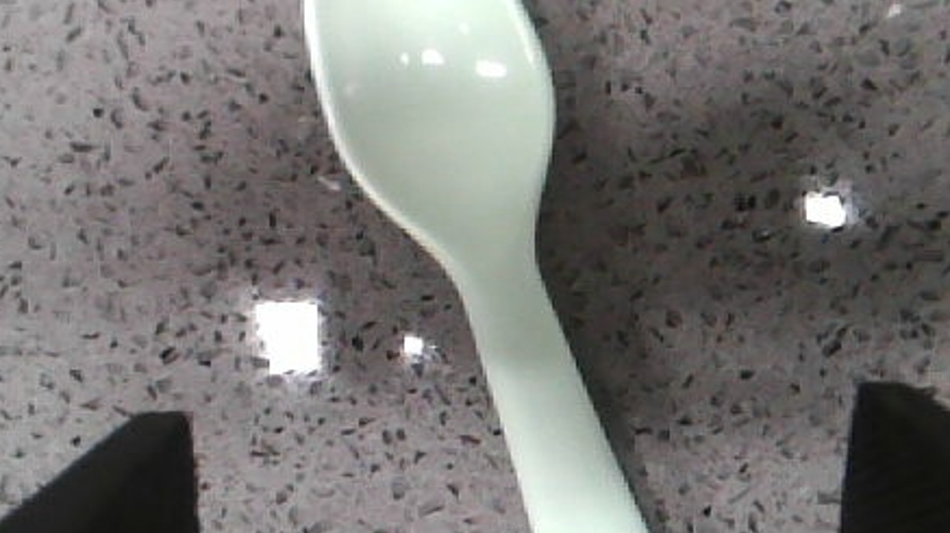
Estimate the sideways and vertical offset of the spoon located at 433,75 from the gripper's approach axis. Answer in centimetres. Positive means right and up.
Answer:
[-1.1, 3.0]
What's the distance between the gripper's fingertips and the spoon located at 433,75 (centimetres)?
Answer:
6.4
